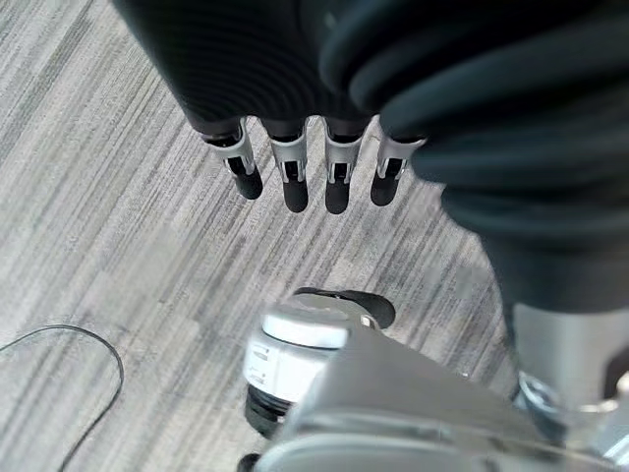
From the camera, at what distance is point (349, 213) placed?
0.538 m

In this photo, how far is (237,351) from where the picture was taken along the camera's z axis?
0.516 meters

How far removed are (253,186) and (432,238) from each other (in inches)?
17.32

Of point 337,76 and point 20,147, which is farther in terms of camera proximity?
point 20,147

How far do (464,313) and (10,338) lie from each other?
0.764 meters

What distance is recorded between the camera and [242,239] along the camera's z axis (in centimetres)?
53.1

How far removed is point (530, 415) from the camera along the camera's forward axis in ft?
0.344

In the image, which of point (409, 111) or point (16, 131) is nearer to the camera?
point (409, 111)

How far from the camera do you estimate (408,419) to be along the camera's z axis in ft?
0.390

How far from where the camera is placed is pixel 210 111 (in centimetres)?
8.7

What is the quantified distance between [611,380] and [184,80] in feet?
0.438

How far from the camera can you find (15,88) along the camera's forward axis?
528mm

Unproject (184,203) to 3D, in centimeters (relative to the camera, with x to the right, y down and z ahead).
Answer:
(-23.8, -8.9, 53.1)

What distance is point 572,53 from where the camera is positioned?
49 mm

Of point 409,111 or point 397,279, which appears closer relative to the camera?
point 409,111

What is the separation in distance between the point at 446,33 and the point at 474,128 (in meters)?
0.018

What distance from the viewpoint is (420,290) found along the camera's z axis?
1.763 feet

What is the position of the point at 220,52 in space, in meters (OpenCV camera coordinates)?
(-0.022, -0.043, 0.066)

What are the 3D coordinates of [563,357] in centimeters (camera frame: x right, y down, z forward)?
(6.3, 2.7, 7.9)

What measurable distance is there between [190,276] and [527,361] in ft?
1.702

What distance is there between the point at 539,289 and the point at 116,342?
0.600 meters
